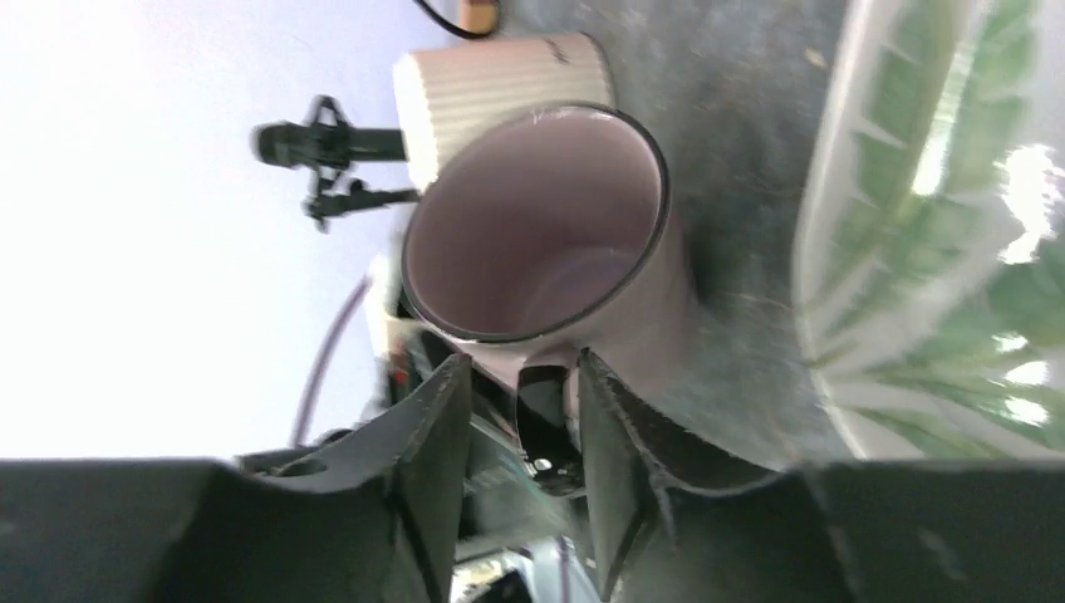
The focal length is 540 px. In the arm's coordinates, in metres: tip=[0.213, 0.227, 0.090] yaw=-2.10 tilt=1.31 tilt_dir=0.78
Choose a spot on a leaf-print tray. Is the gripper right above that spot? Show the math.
Leaf-print tray: pixel (929, 245)
Going straight down, the gripper lands at: (789, 314)
Error right in the picture ~ 0.034 m
Error up in the picture ~ 0.044 m
Picture right, in the arm's axes = (cos(yaw), sin(yaw)) = (cos(-2.10), sin(-2.10)) = (-0.505, -0.863)
Picture up, in the arm's axes = (-sin(yaw), cos(yaw)) = (0.863, -0.505)
Move = error right * picture right + error up * picture up = 0.034 * (-0.505, -0.863) + 0.044 * (0.863, -0.505) = (0.021, -0.052) m
New position = tip + move = (0.213, 0.227) + (0.021, -0.052) = (0.234, 0.175) m
Length of the move = sqrt(0.021**2 + (-0.052)**2) = 0.056 m
Lined up (within 0.02 m)? 0.056 >= 0.02, so no
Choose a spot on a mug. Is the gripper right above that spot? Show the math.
Mug: pixel (511, 275)
Going straight down, the gripper lands at: (789, 314)
Error right in the picture ~ -0.059 m
Error up in the picture ~ -0.010 m (as if seen from straight overhead; perspective puts the point's pixel above the landing spot)
Picture right, in the arm's axes = (cos(yaw), sin(yaw)) = (cos(-2.10), sin(-2.10)) = (-0.505, -0.863)
Picture up, in the arm's axes = (-sin(yaw), cos(yaw)) = (0.863, -0.505)
Move = error right * picture right + error up * picture up = -0.059 * (-0.505, -0.863) + (-0.010) * (0.863, -0.505) = (0.021, 0.056) m
New position = tip + move = (0.213, 0.227) + (0.021, 0.056) = (0.234, 0.283) m
Length of the move = sqrt(0.021**2 + 0.056**2) = 0.060 m
Lined up (within 0.02 m)? 0.060 >= 0.02, so no
